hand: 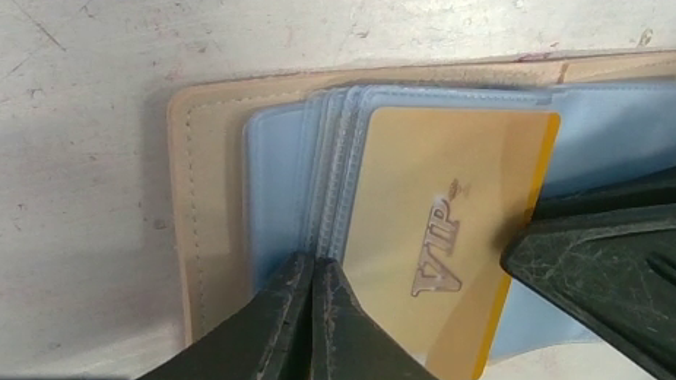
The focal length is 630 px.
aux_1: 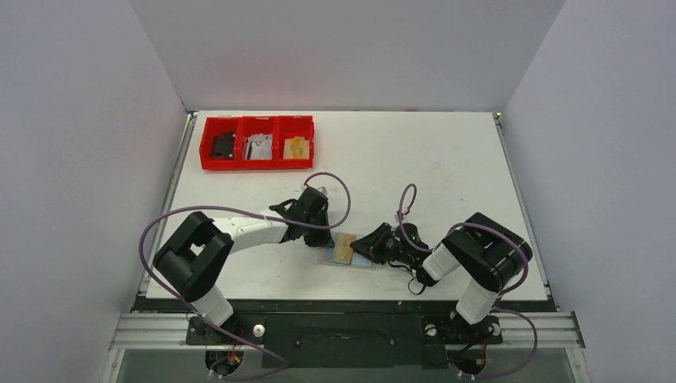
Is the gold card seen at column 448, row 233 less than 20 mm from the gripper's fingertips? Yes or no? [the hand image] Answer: No
